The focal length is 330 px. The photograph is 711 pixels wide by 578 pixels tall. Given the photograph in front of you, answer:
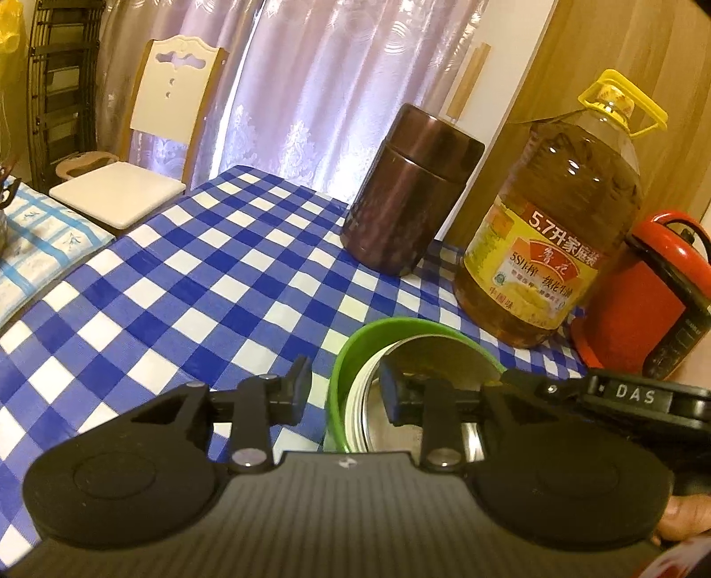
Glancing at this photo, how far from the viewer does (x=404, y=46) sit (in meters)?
1.005

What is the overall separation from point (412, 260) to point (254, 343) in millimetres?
238

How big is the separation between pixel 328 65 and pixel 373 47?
0.193 meters

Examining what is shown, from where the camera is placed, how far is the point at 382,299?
0.360 m

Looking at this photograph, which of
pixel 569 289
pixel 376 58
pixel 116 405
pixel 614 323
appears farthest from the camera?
pixel 376 58

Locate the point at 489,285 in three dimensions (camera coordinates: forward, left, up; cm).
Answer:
(36.0, -16.6, -0.4)

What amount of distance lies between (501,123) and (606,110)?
0.182 m

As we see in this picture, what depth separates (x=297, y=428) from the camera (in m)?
0.206

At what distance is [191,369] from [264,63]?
1328mm

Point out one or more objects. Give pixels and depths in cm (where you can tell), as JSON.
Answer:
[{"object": "oil jug", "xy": [551, 230], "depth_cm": 29.4}, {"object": "green bowl", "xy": [350, 351], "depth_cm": 17.3}, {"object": "blue-checked table", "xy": [186, 266], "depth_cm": 28.1}, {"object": "steel bowl", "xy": [377, 421]}]

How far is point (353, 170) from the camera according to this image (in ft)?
4.313

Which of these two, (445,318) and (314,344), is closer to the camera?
(314,344)

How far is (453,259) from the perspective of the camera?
1.656 ft

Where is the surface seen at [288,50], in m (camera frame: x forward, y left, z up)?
(1.080, 0.233, 0.923)

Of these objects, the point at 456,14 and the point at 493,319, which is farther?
the point at 456,14

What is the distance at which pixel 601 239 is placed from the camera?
280 mm

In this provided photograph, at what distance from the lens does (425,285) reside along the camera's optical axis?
423mm

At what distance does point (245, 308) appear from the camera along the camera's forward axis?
0.274 m
